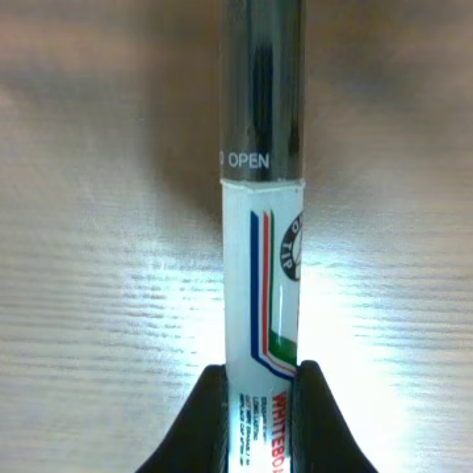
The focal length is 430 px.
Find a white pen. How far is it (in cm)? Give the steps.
Location: (263, 91)
Opposite edges: (224, 236), (301, 236)
Size in the image = 301 - 224 = 77 px
Real size: about 1.4 cm
Depth = focal length * real size / size in the image = 430 * 1.4 / 77 = 7.8 cm
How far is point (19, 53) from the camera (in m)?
0.114
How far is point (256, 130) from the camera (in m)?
0.074
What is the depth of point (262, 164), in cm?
7.4
